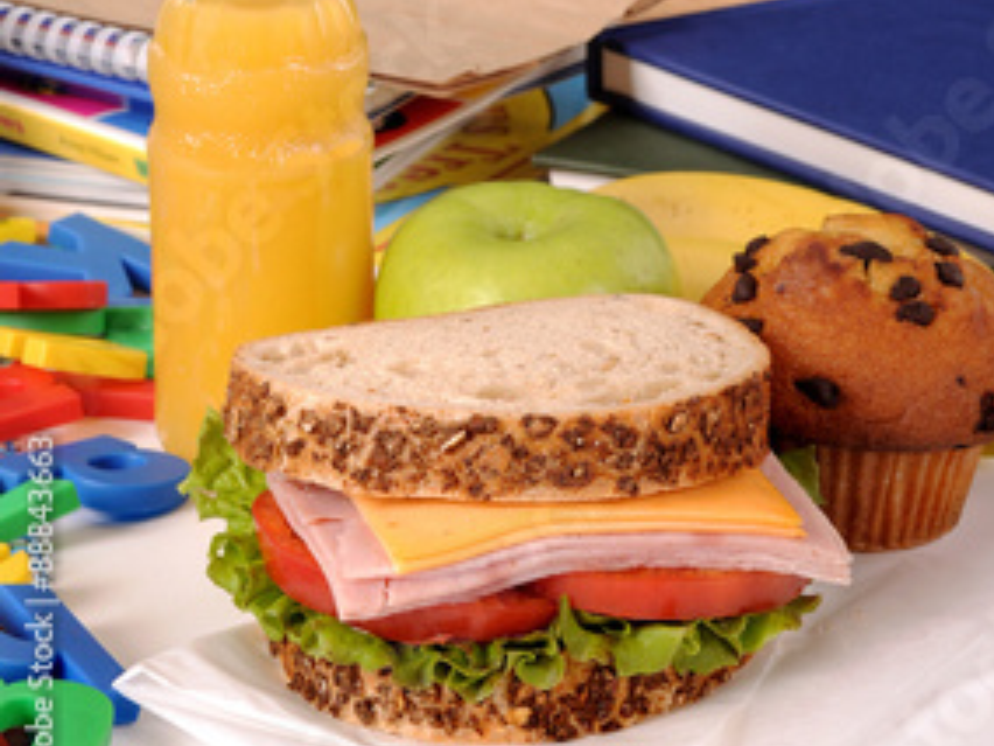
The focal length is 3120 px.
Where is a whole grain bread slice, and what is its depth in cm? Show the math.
Position in the image: (505, 401)
Opposite edges: (225, 415), (764, 394)
Apparent span = √((764 − 225)² + (415 − 394)²) = 539 px
True span ≈ 11.7 cm
Distance = focal length × true span ÷ apparent span = 3120 × 11.7 ÷ 539 = 67.7 cm
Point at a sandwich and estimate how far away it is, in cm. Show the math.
Position in the image: (512, 513)
Opposite edges: (204, 513), (841, 541)
Apparent span = √((841 − 204)² + (541 − 513)²) = 638 px
True span ≈ 13.5 cm
Distance = focal length × true span ÷ apparent span = 3120 × 13.5 ÷ 638 = 66.0 cm
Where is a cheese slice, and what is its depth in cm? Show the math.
Position in the image: (572, 520)
Opposite edges: (376, 534), (792, 506)
Apparent span = √((792 − 376)² + (534 − 506)²) = 417 px
True span ≈ 8.8 cm
Distance = focal length × true span ÷ apparent span = 3120 × 8.8 ÷ 417 = 65.8 cm
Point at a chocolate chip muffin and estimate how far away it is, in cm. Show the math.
Position in the image: (887, 365)
Opposite edges: (817, 229), (957, 520)
Apparent span = √((957 − 817)² + (520 − 229)²) = 323 px
True span ≈ 7.6 cm
Distance = focal length × true span ÷ apparent span = 3120 × 7.6 ÷ 323 = 73.4 cm
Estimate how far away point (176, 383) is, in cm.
78.9
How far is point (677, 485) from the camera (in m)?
0.668
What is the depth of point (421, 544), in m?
0.646
